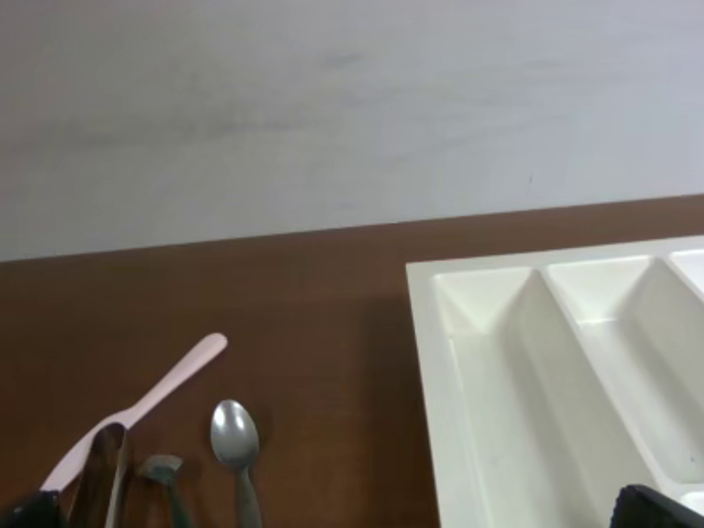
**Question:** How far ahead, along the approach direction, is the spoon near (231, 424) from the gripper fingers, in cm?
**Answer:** Around 20.0 cm forward.

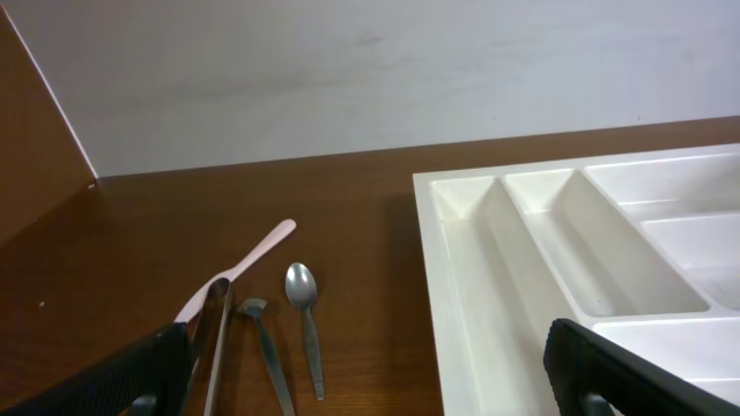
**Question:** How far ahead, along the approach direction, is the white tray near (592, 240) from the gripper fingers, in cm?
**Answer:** Around 23.9 cm forward.

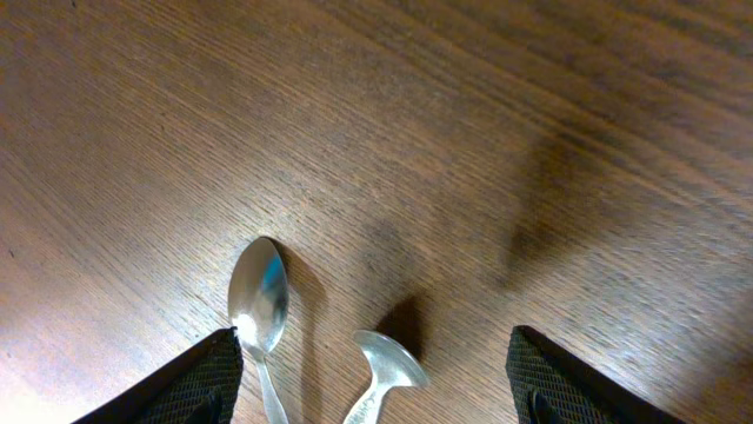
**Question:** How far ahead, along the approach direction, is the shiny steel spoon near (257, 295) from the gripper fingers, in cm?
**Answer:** Around 3.9 cm forward.

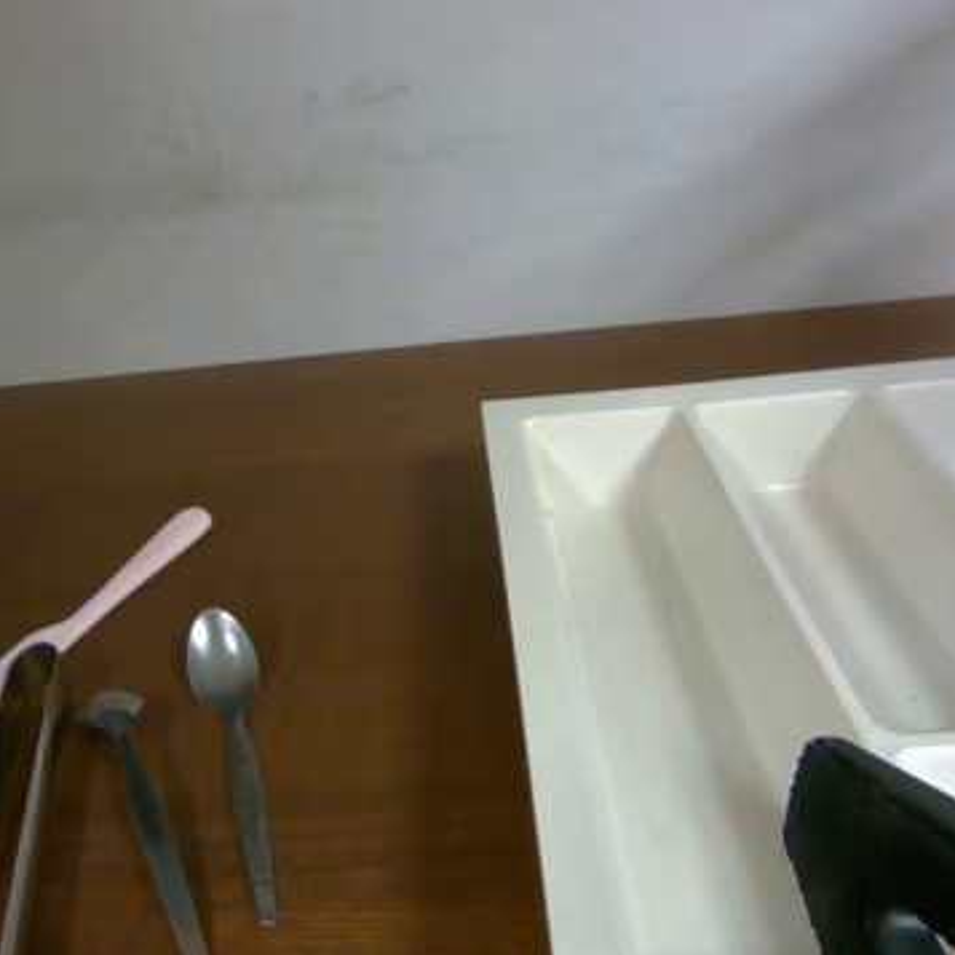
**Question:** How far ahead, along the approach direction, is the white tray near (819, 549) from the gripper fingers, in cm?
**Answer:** Around 25.7 cm forward.

